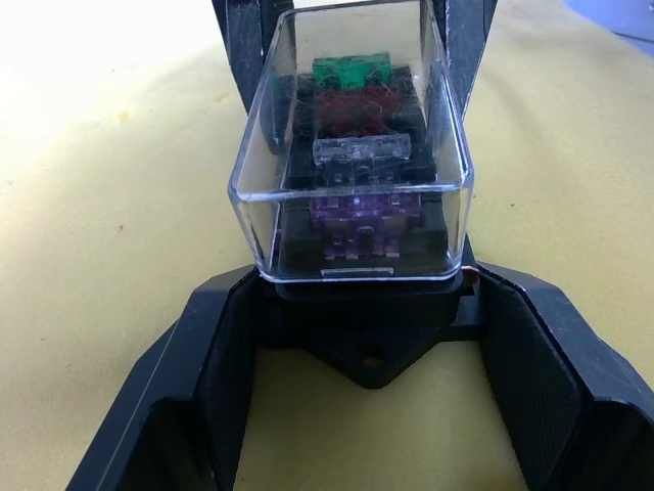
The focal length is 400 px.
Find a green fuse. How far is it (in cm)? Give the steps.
Position in the image: (348, 72)
Opposite edges: (314, 75), (389, 69)
Size in pixels = √((389 − 314)² + (75 − 69)²) = 75 px
Real size ≈ 1.9 cm
Distance = focal length × real size / size in pixels = 400 × 1.9 / 75 = 10.1 cm
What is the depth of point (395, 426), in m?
0.084
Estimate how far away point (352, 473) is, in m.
0.079
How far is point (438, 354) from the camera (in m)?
0.092
